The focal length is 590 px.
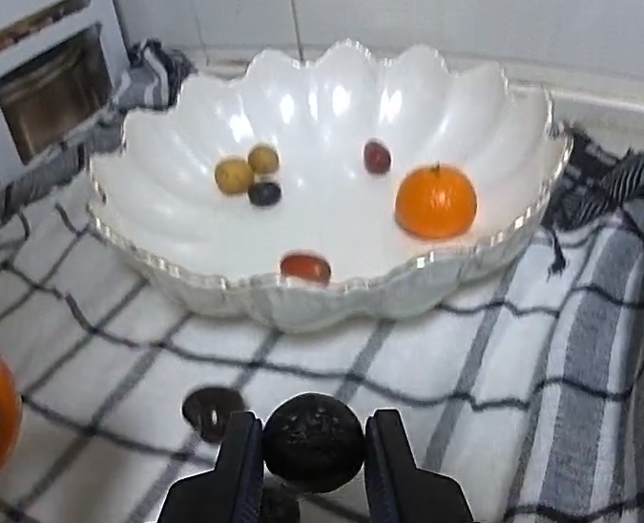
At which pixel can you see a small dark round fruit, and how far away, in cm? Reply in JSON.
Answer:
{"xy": [315, 441], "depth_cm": 11.1}

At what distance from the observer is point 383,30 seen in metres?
0.444

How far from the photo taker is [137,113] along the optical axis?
38.5 cm

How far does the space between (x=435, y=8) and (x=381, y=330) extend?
0.263m

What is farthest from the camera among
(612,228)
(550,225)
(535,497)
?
(550,225)

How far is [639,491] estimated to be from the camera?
0.175 meters

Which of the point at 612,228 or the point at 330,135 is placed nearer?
the point at 612,228

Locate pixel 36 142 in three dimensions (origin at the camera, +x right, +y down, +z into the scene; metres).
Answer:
(-0.259, -0.109, 0.483)

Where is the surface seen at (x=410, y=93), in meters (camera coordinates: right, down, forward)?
(0.066, -0.125, 0.423)

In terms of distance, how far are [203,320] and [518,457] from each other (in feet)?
0.583

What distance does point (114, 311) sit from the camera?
331mm

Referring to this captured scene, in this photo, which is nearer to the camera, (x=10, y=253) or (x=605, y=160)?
(x=605, y=160)

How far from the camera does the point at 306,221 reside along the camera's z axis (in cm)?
36.8

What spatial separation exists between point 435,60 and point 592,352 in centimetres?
25.6

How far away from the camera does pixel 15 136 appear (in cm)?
44.4

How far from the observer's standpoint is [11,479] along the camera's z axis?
0.792 ft

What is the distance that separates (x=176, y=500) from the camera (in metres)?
0.088

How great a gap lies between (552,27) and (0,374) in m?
0.405
